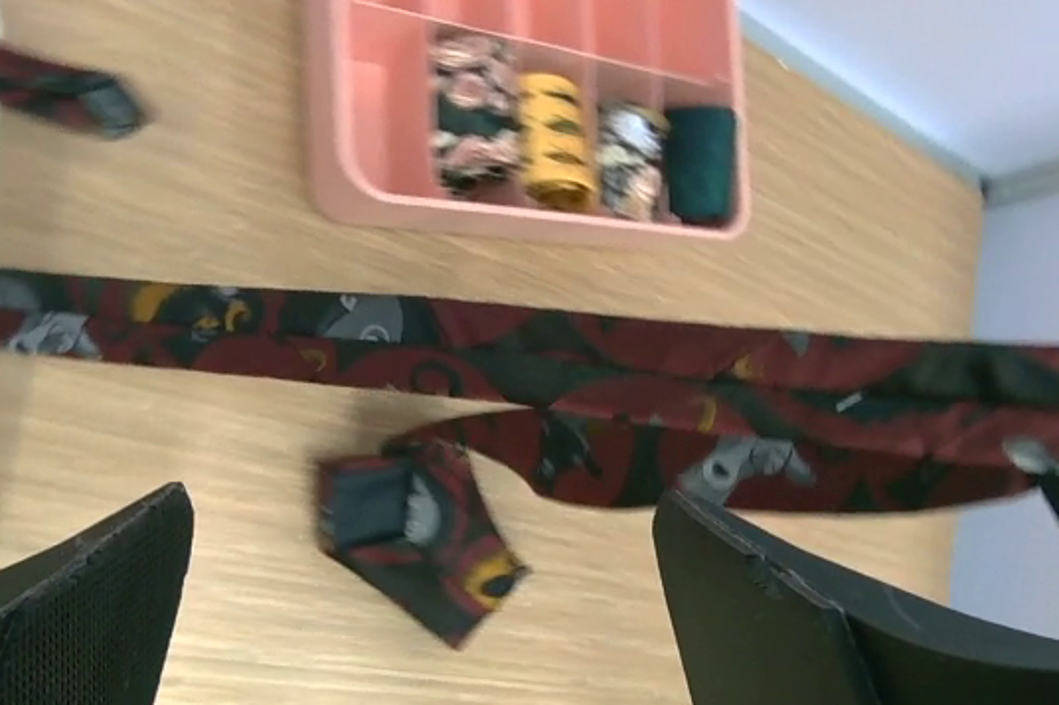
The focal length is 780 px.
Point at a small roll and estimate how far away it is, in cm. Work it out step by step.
Location: (556, 164)
Edge pixels: (555, 75), (560, 211)
Size in pixels = sqrt((560 - 555)^2 + (211 - 75)^2) = 136 px
Actual size ≈ 8.4 cm
Distance = focal length * actual size / size in pixels = 780 * 8.4 / 136 = 48.2 cm
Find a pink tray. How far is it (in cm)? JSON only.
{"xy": [627, 12], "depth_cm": 55.1}
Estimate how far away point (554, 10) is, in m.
0.535
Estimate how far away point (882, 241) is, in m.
0.759
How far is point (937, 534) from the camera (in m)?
0.782
